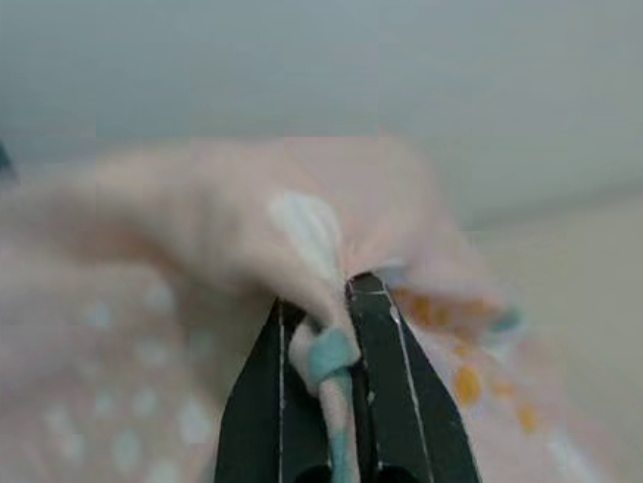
Query: From this vantage point, how far off is the spot at [74, 259] (inches)? Leave out the unit.
Result: 4.8
Query: How far into the scene is the spot at [56, 287], counting from the camera (inches)? Leave out the unit.
Result: 4.9
Query: Estimate depth: the spot at [156, 302]. Report lengths in inches. Leave out the unit.
Result: 4.6
Query: Would you say the spot at [114, 339] or the spot at [236, 206] is farther from the camera?
Result: spot at [114, 339]
